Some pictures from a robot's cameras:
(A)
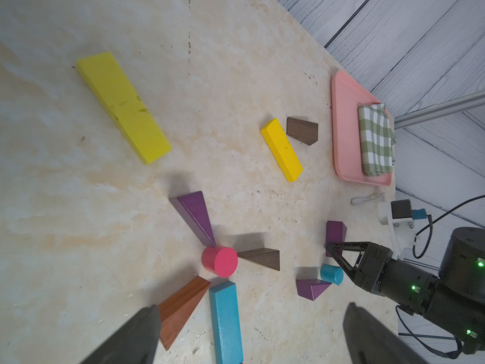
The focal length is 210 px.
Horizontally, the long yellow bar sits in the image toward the left.
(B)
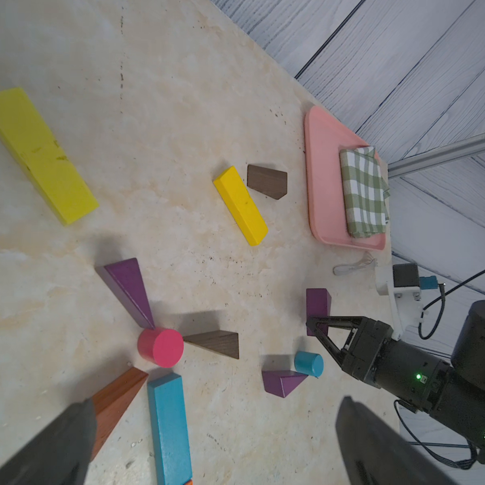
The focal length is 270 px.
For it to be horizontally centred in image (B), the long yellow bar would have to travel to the right.
